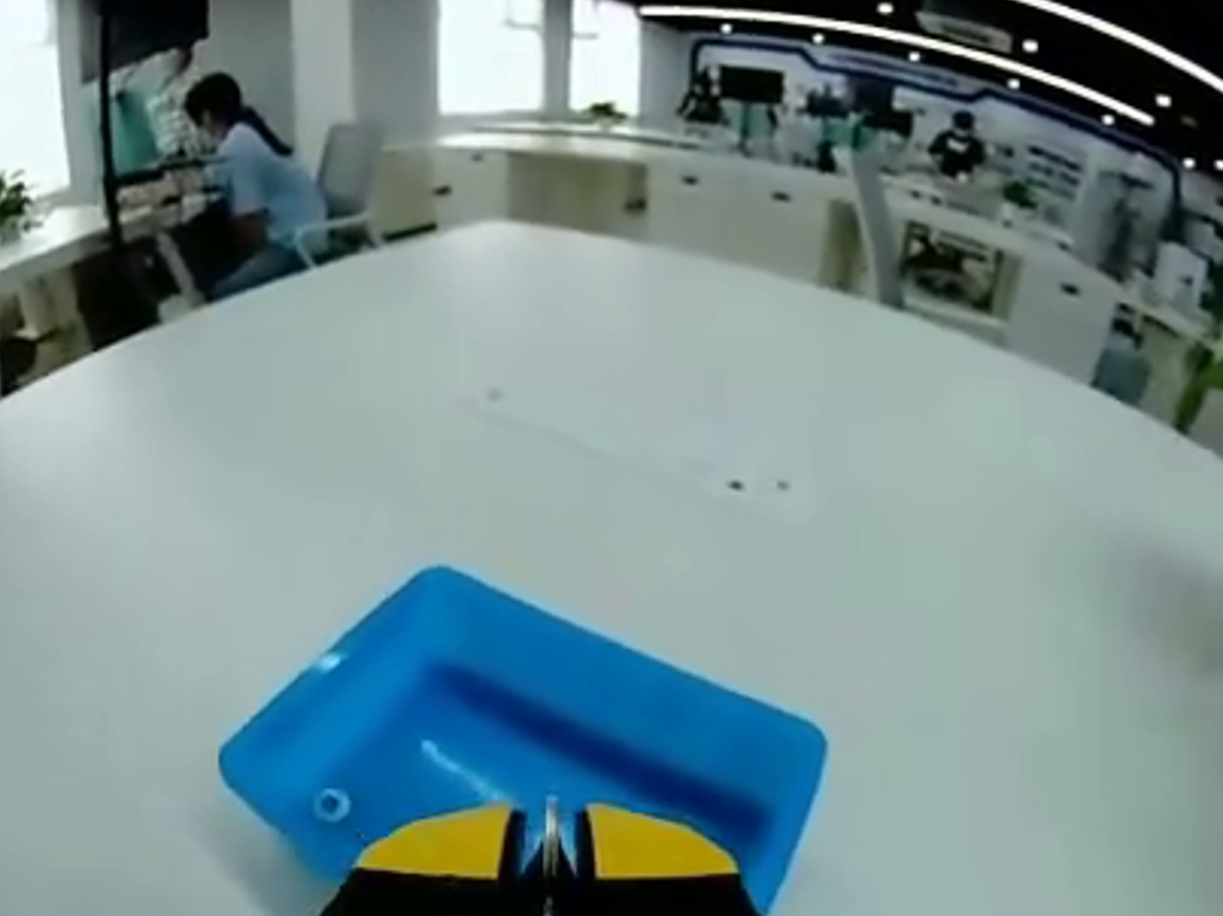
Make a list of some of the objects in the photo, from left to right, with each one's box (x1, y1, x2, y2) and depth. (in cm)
white office chair: [294, 121, 382, 267], 191.2 cm
computer monitor: [719, 67, 786, 106], 426.4 cm

